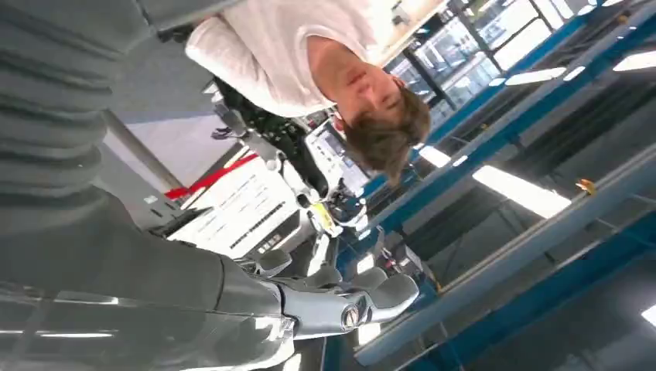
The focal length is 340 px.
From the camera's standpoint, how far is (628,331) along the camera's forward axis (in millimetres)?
1713

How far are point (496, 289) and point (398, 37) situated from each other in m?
2.204

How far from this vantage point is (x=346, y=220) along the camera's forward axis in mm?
2170

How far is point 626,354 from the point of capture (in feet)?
5.413

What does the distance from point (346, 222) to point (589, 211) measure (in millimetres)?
1609

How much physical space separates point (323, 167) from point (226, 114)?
651 millimetres

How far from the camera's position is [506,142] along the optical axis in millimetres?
3641

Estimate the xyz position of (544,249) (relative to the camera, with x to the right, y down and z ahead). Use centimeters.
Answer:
(148.6, 42.2, 228.1)

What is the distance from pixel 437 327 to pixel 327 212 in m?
1.253

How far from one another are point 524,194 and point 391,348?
5.234 ft

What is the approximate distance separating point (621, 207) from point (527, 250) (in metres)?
0.644

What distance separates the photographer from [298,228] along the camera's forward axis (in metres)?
6.874

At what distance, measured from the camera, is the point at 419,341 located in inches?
98.25

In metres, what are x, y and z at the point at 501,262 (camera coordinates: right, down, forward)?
(1.196, 0.516, 2.301)

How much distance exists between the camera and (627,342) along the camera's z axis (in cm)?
168.8

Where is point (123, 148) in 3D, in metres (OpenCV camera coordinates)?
(-1.068, -0.208, 1.730)

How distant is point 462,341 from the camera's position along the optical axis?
2308mm

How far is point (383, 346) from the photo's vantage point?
255.0 cm
